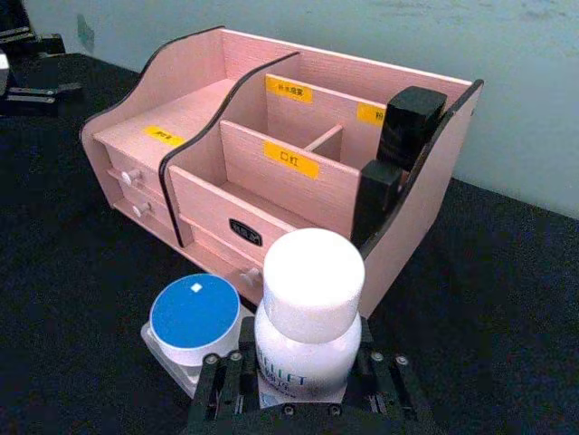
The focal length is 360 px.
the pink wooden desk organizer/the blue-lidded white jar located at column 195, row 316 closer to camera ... The blue-lidded white jar
